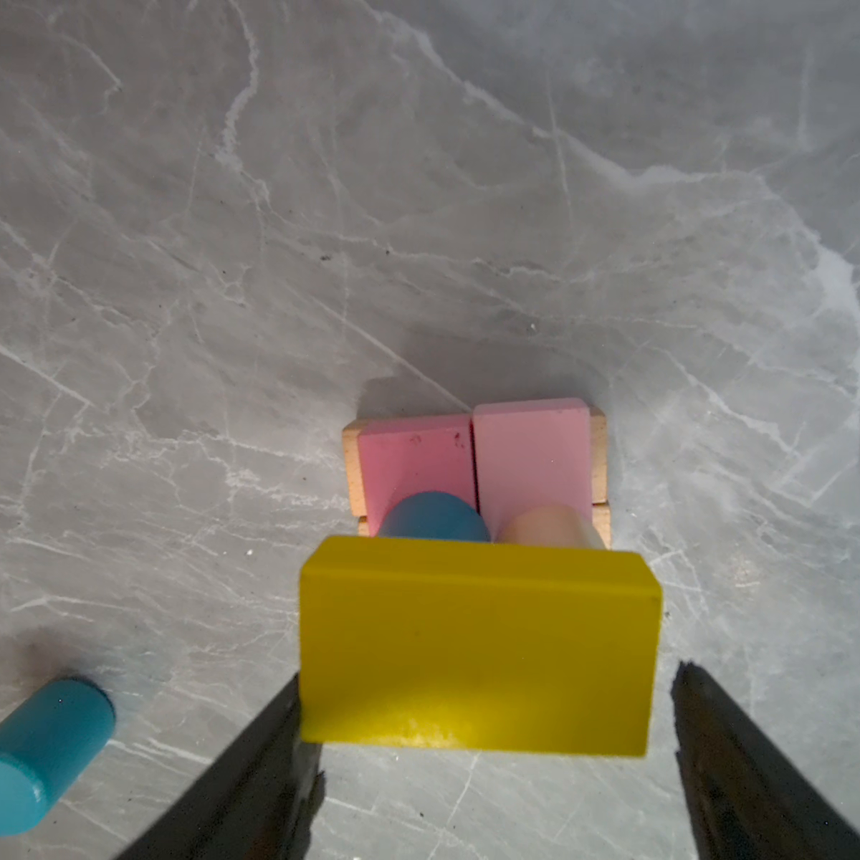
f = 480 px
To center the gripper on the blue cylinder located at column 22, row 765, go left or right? left
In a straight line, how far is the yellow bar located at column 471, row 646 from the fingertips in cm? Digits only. 2.0
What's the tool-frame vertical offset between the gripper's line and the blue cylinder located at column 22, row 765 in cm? down by 6.3
